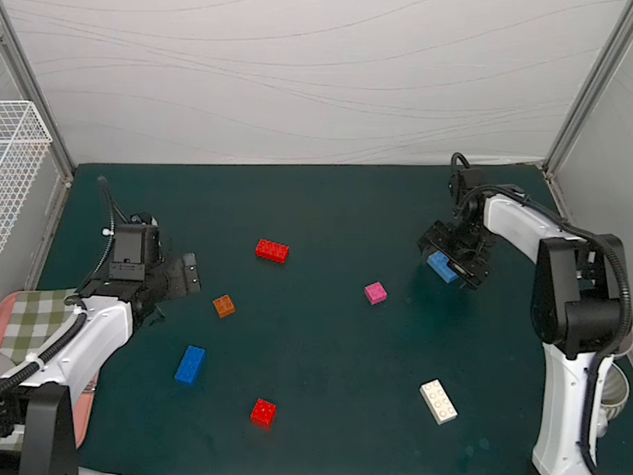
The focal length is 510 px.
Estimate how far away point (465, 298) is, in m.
1.012
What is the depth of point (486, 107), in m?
1.169
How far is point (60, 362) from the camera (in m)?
0.498
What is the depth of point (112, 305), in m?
0.610
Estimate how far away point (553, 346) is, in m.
0.617
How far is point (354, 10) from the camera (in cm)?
97.5
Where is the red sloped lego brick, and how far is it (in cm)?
(276, 252), 106.5 cm
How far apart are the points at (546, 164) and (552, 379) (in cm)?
76.4
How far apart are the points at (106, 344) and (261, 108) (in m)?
0.696
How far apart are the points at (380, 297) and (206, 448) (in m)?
0.414
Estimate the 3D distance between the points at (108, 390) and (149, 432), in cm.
11.4
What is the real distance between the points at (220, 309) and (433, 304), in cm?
43.1
